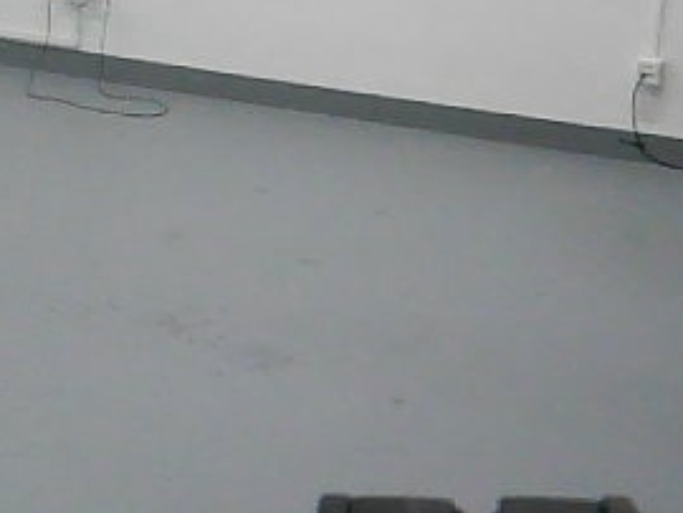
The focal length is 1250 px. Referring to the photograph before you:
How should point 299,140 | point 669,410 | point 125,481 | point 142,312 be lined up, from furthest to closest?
point 299,140
point 142,312
point 669,410
point 125,481

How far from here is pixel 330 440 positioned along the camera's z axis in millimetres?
2112

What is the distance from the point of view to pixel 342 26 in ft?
13.874

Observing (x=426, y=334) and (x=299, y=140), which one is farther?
(x=299, y=140)

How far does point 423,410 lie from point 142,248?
0.982m

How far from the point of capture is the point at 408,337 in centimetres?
254.3

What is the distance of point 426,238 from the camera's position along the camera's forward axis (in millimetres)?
3131

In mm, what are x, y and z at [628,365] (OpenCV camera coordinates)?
(573, 219, 2470)

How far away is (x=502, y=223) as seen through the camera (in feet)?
10.840

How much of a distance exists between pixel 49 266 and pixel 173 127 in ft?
4.195

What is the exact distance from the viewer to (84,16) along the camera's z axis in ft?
14.844

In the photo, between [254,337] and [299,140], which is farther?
[299,140]

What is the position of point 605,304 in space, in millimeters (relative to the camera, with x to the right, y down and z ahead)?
(592, 109, 2775)

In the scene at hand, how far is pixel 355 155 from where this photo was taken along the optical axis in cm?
383.4

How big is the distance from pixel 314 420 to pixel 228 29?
245.6 cm

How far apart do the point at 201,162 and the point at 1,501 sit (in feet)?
6.176

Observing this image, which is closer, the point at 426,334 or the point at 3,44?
the point at 426,334

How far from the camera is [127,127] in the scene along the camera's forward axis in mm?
3977

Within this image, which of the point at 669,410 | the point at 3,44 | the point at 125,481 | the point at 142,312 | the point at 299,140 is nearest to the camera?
the point at 125,481

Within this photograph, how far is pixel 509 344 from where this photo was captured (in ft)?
8.302

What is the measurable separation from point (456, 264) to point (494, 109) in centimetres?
130.7

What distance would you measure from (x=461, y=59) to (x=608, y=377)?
1.939 metres

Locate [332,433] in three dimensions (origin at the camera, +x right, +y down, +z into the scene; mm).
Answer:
(-15, 300, 2132)
